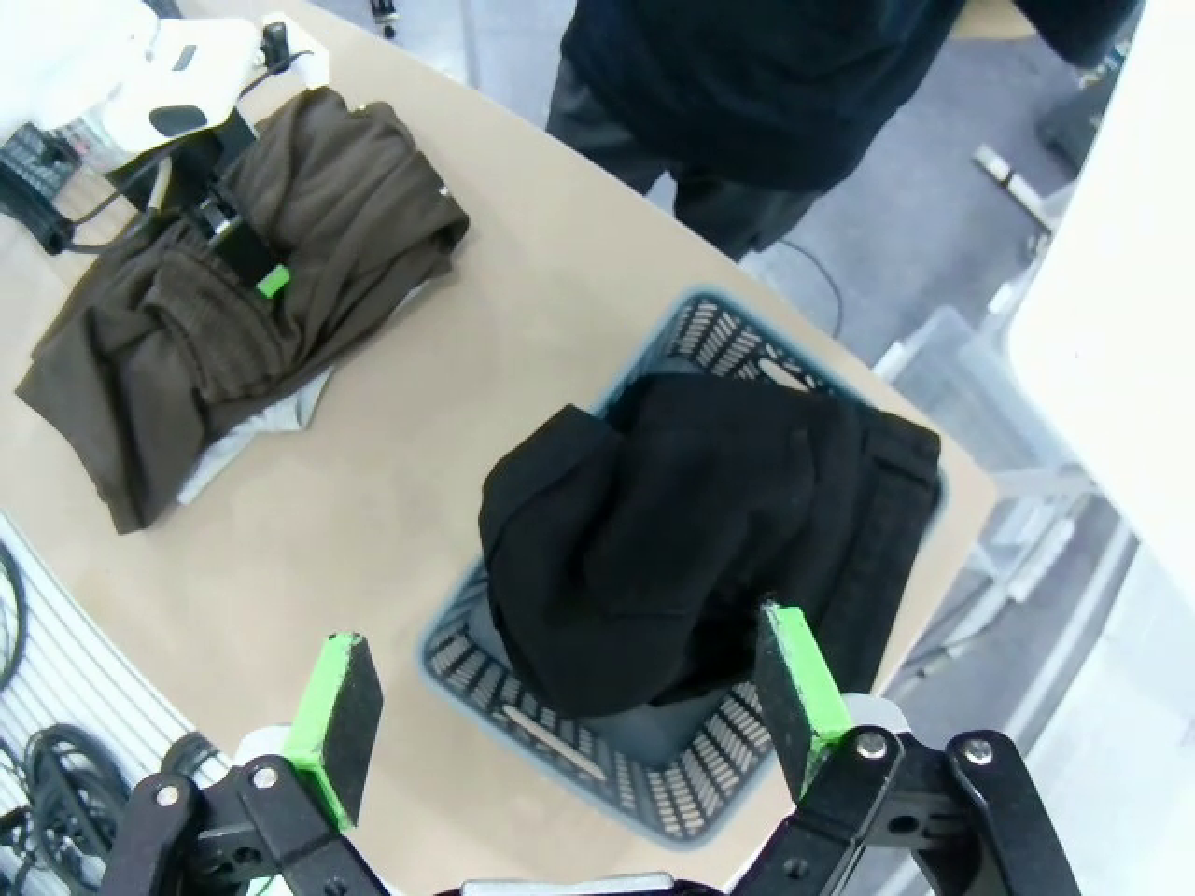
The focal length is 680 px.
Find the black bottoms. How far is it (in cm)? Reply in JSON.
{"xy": [689, 531], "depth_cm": 34.5}
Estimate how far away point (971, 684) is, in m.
1.427
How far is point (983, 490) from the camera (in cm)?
54.4
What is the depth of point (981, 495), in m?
0.543
